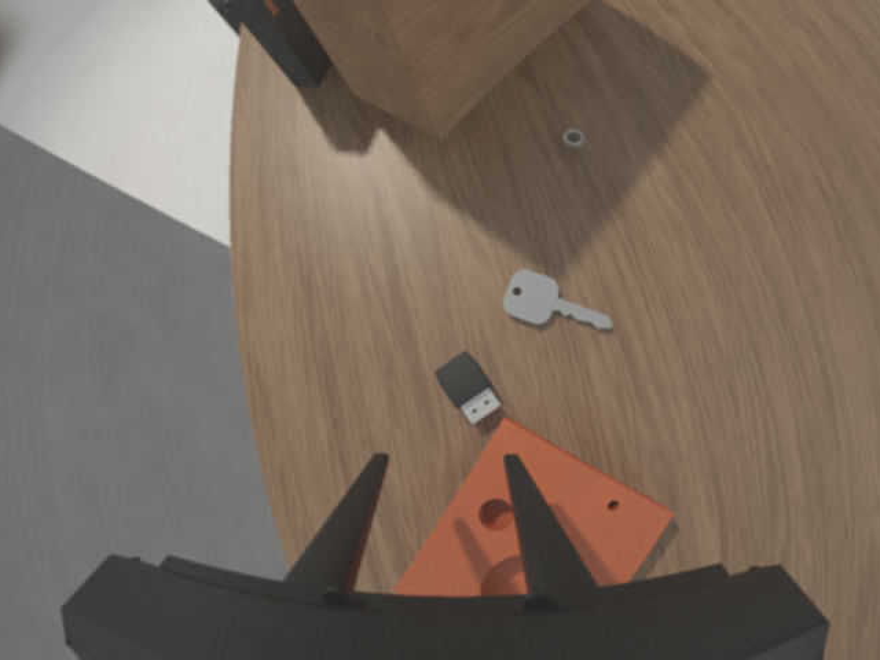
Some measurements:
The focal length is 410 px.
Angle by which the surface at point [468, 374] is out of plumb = 90°
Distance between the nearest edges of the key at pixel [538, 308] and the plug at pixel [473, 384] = 24 mm
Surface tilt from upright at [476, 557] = 90°
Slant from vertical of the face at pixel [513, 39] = 0°
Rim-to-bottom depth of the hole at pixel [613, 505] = 8 mm
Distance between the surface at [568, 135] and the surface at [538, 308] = 89 mm
